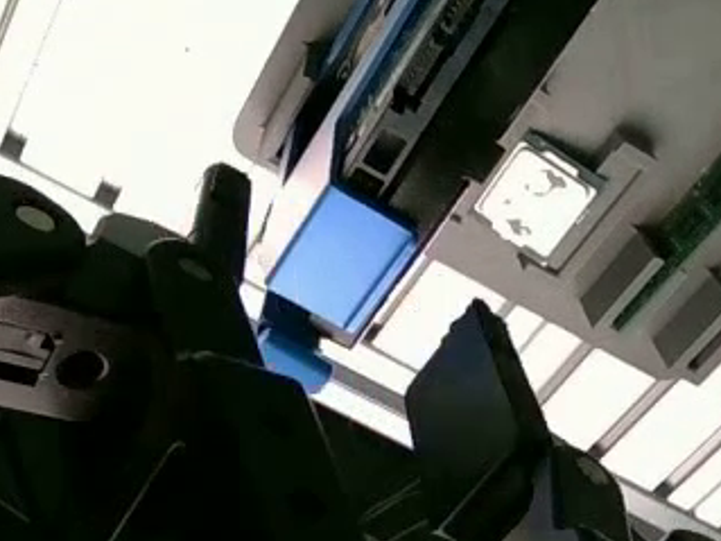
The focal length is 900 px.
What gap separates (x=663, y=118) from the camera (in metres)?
0.326

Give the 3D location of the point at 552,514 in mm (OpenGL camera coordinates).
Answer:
(24, -30, -111)

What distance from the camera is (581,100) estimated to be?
32.2 cm

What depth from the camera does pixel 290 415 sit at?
0.294 ft

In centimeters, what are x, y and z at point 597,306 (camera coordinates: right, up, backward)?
(8.7, -1.4, -34.2)

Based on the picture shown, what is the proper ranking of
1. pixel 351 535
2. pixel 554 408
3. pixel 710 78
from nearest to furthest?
pixel 351 535 → pixel 710 78 → pixel 554 408

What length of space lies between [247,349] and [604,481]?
5.5 centimetres

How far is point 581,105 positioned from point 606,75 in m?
0.012

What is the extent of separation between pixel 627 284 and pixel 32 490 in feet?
4.381

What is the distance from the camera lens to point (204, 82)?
326 mm

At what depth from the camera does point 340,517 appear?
0.079 m

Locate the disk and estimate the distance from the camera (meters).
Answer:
(502, 10), 0.164 meters

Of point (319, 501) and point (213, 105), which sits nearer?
point (319, 501)

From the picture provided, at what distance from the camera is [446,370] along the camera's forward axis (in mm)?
152

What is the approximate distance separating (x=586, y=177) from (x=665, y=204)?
0.036m

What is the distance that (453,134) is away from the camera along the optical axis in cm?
17.4

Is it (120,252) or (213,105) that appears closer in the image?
(120,252)

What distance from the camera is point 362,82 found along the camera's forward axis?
204 millimetres
